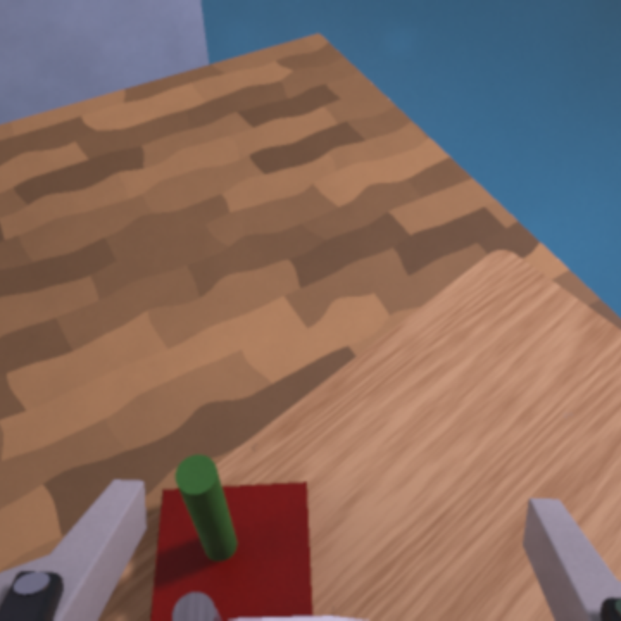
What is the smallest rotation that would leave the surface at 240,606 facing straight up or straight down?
roughly 0 degrees

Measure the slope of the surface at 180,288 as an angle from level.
roughly 0 degrees

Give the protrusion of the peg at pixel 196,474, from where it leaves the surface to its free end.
roughly 2.2in

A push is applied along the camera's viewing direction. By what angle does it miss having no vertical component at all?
roughly 53 degrees

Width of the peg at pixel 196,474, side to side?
roughly 0.4in

